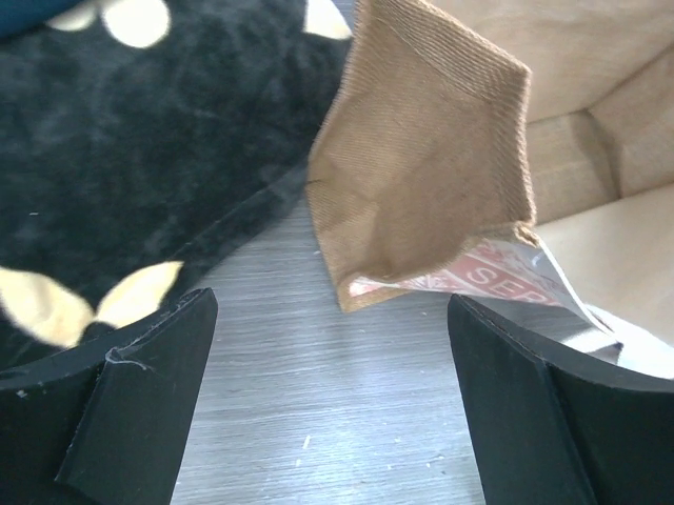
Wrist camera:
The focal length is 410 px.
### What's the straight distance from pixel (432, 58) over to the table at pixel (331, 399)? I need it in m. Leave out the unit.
0.280

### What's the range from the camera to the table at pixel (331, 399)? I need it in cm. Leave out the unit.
35.6

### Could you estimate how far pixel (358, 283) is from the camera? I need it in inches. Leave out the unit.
14.7

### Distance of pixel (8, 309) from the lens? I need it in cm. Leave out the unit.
27.8

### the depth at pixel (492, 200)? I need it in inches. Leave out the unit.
7.5

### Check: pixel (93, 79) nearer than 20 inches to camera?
yes

